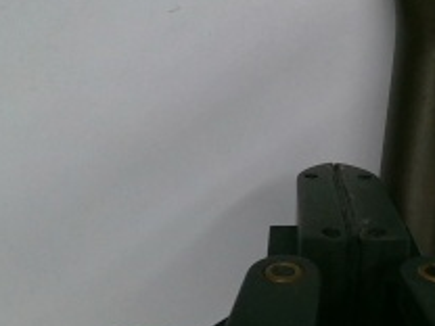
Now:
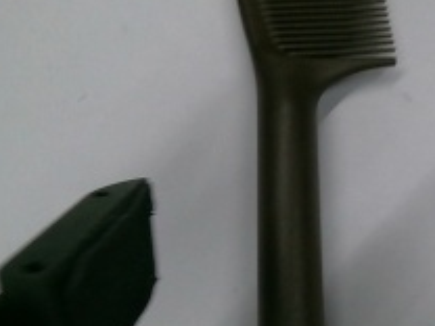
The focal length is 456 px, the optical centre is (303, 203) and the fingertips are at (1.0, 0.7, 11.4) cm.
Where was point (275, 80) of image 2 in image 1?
[424, 19]
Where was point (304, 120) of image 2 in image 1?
out of view
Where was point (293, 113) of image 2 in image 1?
out of view
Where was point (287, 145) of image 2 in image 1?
[432, 99]
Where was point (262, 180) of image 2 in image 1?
[394, 137]
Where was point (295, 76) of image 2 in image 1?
out of view
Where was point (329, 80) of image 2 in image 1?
out of view
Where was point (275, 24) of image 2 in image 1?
out of view
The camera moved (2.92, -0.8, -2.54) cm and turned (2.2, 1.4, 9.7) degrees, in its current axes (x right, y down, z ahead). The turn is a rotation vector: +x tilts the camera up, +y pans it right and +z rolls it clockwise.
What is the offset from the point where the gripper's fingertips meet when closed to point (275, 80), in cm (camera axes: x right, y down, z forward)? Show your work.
Match in image 1: (424, 19)
Lens distortion: small
Without the rotation = (424, 19) rotated by (-2.2, -1.4, -9.7) degrees = (380, 24)
Shift in x = 380 - 275 = 105 px
Pixels from centre = 380 - 303 = 77 px
Depth = (focal length · move right - pixels from centre · move ahead) / shift = (456 · 2.92 - 77 · (-2.54)) / 105 = (1331.52 - (-195.58)) / 105 = 1527.1 / 105 = 14.5 cm
Right of the camera = (x - centre x) · depth / focal length = (275 - 303) · 14.5 / 456 = -0.9 cm
Down from the camera = (y - centre y) · depth / focal length = (80 - 203) · 14.5 / 456 = -3.9 cm
From the fingertips = (right, down, depth) - fingertips = (-0.9, -3.9, 14.5) - (1.0, 0.7, 11.4) = (-1.9, -4.6, 3.1) cm
Between the fingers? no
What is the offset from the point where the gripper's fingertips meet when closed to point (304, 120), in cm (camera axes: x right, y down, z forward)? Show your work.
Match in image 1: out of view, so can't triangulate
Estimated depth ≈ 14.0 cm
Right of the camera = (x - centre x) · depth / focal length = (304 - 303) · 14.0 / 456 = 0.0 cm
Down from the camera = (y - centre y) · depth / focal length = (120 - 203) · 14.0 / 456 = -2.5 cm
From the fingertips = (right, down, depth) - fingertips = (0.0, -2.5, 14.0) - (1.0, 0.7, 11.4) = (-1.0, -3.2, 2.6) cm
Between the fingers? no
